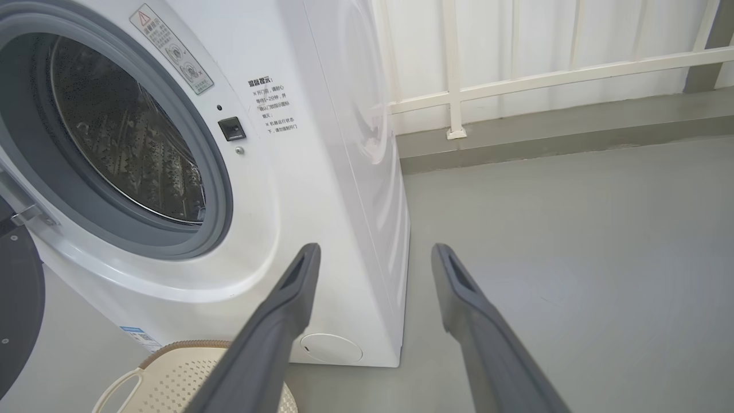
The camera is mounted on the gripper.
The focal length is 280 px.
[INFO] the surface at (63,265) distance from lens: 447 mm
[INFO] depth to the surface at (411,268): 670 mm
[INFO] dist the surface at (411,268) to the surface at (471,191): 343 mm
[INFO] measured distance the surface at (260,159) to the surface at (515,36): 915 mm
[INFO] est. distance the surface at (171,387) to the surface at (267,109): 547 mm
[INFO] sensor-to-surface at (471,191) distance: 857 mm
